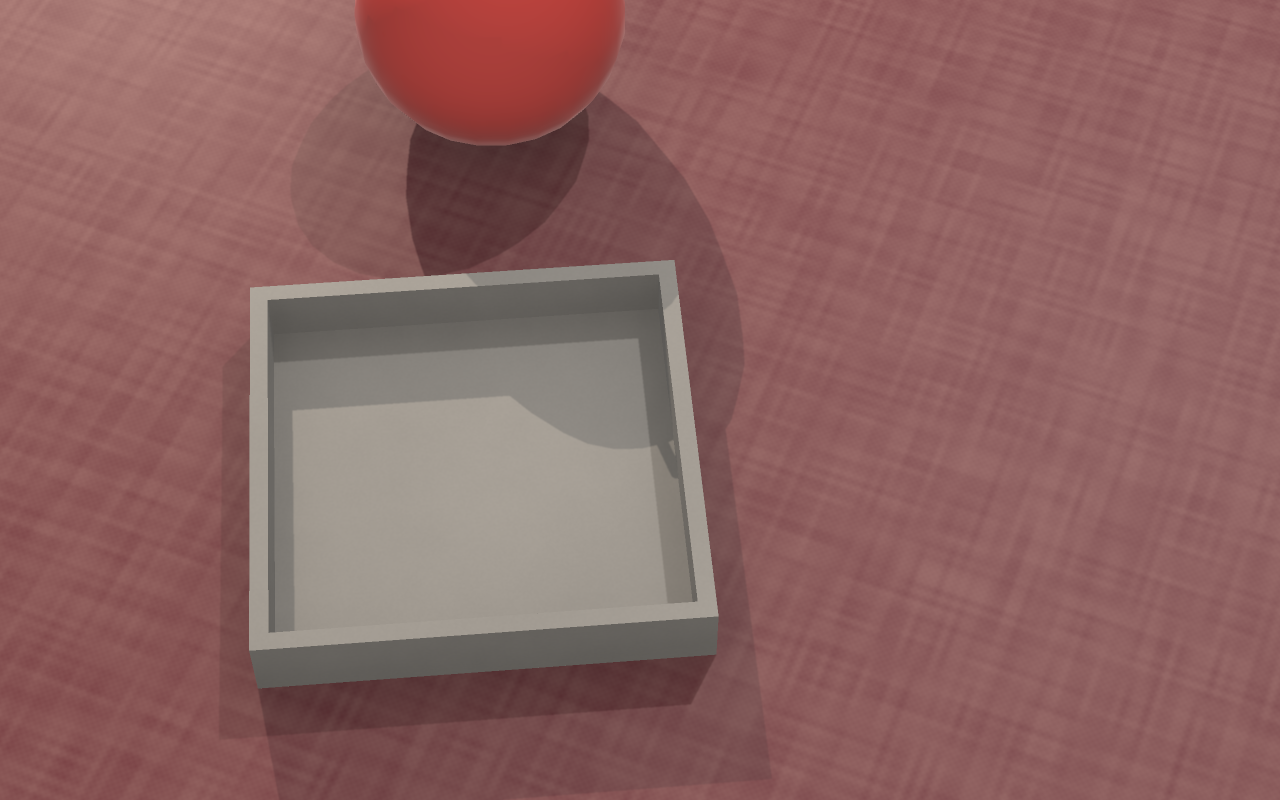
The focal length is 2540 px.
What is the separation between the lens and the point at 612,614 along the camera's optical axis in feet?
1.826

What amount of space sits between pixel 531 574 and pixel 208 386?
0.317ft

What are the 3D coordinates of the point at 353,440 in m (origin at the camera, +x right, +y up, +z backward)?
(-0.068, -0.010, -0.600)

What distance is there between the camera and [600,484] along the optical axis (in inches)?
23.34

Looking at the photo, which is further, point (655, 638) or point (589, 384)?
point (589, 384)

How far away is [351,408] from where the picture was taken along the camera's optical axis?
60.5cm

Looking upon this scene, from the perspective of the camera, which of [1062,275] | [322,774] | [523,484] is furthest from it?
[1062,275]

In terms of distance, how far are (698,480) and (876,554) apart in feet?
0.149

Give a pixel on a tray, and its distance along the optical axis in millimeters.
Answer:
[474, 476], 594 millimeters

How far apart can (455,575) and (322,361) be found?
2.75 inches

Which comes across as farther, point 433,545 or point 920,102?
point 920,102

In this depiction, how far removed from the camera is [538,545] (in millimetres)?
583

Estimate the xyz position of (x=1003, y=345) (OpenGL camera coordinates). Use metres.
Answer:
(0.089, 0.013, -0.621)

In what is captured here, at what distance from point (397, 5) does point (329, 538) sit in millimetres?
132

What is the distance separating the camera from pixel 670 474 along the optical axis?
595 millimetres

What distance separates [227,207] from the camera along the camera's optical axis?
0.646 m

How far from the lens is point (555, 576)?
578 millimetres

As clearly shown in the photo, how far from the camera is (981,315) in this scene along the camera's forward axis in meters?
0.627
